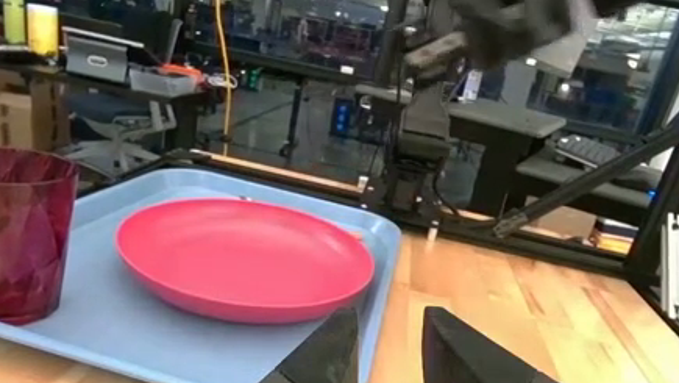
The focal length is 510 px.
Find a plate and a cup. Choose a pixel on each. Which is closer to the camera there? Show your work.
Plate: at (245, 258), depth ≈ 55.1 cm
Cup: at (2, 229), depth ≈ 34.4 cm
Depths: 34.4 < 55.1
Closer: cup
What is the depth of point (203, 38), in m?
3.35
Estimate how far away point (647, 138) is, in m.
0.72
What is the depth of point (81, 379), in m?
0.35
